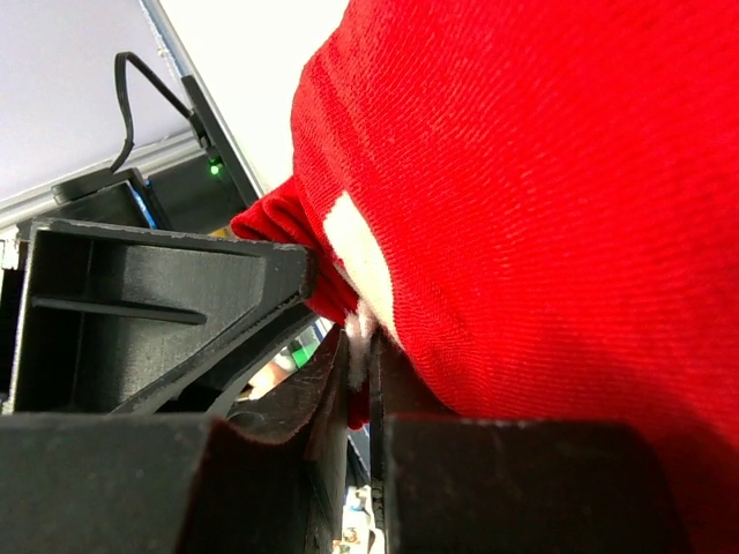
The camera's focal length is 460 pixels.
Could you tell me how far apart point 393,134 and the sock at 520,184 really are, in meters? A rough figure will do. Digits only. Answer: 0.03
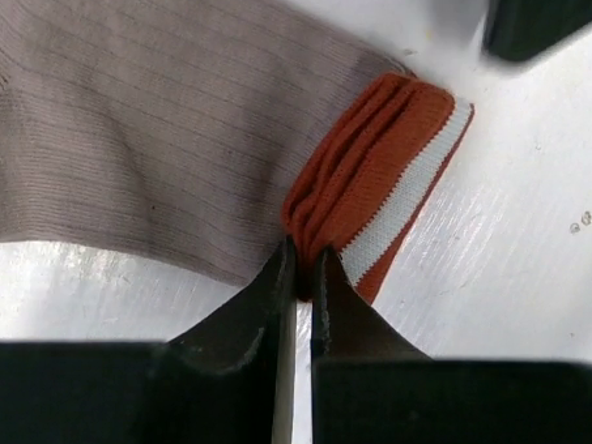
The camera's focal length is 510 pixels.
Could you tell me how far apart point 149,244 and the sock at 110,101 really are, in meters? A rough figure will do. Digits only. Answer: 0.04
